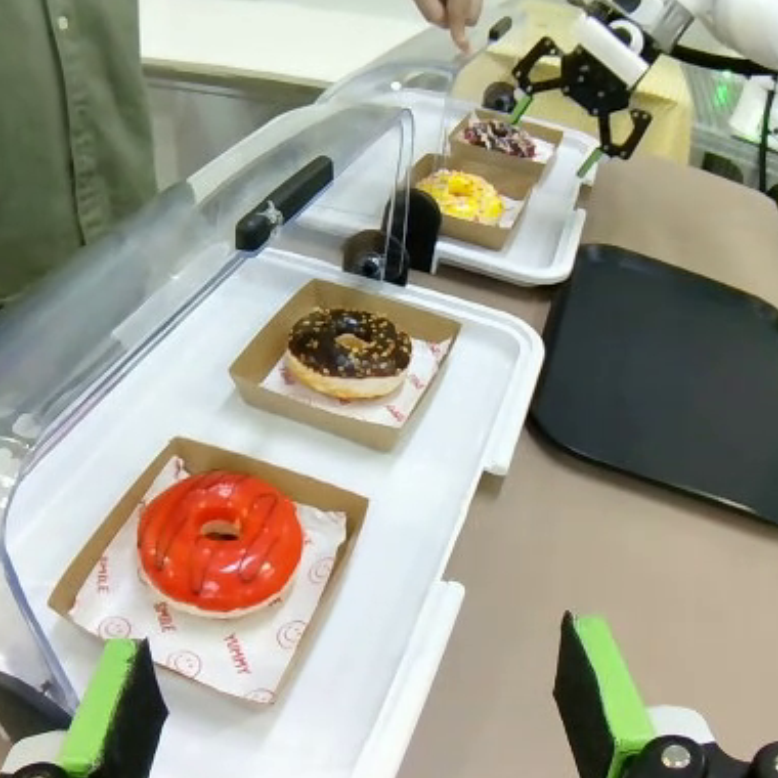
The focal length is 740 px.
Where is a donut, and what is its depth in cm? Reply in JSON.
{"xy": [222, 541], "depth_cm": 40.5}
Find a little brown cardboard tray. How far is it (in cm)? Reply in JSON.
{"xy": [426, 326], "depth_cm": 58.6}
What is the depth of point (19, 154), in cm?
55.6
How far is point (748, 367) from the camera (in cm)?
61.0
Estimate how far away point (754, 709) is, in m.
0.368
